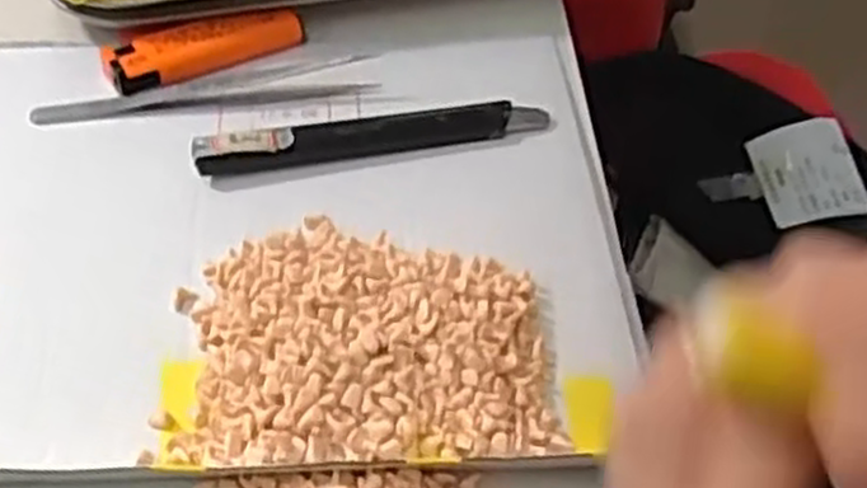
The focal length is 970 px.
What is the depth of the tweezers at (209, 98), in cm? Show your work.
Edges: (28, 118), (362, 65)
Actual size across the line of sight ≈ 13.3 cm
Apparent size = sqrt((362 - 28)^2 + (118 - 65)^2) = 338 px
Distance = focal length * actual size / apparent size = 970 * 13.3 / 338 = 38.2 cm
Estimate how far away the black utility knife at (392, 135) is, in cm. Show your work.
Edges: (191, 159), (550, 117)
Actual size across the line of sight ≈ 13.5 cm
Apparent size = sqrt((550 - 191)^2 + (159 - 117)^2) = 361 px
Distance = focal length * actual size / apparent size = 970 * 13.5 / 361 = 36.3 cm
